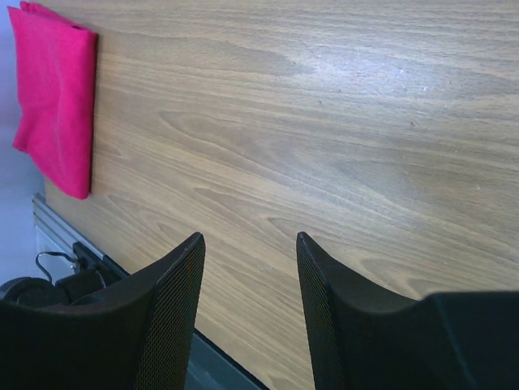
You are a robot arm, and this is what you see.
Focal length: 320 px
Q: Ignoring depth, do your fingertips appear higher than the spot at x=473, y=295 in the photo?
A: yes
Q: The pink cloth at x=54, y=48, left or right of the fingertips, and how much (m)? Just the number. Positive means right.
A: -0.265
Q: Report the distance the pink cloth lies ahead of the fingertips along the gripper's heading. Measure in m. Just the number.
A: 0.339
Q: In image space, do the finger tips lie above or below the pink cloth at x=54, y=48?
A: below
